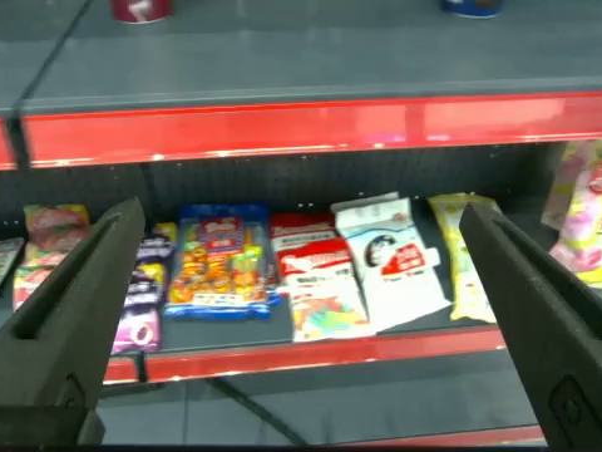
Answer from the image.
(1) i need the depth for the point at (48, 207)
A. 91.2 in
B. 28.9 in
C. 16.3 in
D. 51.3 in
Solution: B.
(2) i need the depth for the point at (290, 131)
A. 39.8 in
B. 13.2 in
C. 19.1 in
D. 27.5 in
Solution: B.
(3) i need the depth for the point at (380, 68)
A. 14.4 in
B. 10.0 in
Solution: A.
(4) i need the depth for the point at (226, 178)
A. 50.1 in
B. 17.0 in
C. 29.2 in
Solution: C.
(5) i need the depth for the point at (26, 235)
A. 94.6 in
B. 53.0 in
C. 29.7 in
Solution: C.
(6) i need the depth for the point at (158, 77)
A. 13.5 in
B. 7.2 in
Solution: A.
